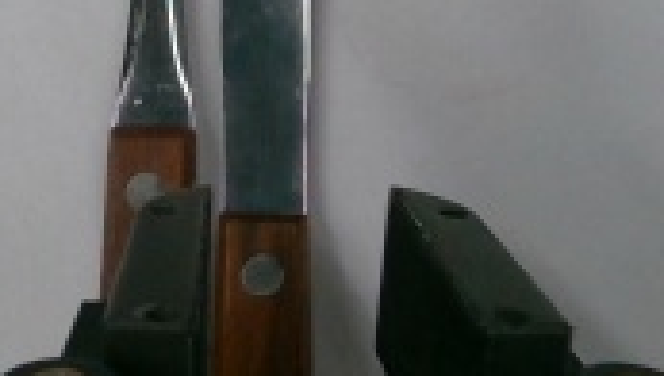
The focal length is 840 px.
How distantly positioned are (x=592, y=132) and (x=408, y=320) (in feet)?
0.184

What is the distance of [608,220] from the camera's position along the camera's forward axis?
0.428 ft

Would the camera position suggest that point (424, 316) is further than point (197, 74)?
No

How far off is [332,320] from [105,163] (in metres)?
0.043

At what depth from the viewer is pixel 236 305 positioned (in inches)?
4.56

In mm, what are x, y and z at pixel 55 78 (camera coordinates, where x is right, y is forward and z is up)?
(-45, 131, 18)

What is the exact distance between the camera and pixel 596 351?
12.7 cm

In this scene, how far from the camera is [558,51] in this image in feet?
0.443

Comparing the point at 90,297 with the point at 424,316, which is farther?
the point at 90,297

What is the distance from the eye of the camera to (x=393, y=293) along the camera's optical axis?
9.8 centimetres

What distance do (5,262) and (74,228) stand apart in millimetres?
12

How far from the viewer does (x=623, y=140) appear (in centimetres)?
13.3

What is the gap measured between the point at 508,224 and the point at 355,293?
2.5cm

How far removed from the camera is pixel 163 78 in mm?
126

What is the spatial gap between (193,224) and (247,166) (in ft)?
0.121

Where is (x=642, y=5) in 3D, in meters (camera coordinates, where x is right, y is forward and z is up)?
(0.047, 0.137, 0.028)

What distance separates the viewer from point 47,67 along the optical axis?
0.132m

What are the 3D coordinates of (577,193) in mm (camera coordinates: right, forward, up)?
(36, 131, -1)

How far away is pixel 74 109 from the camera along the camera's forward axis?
0.130 meters
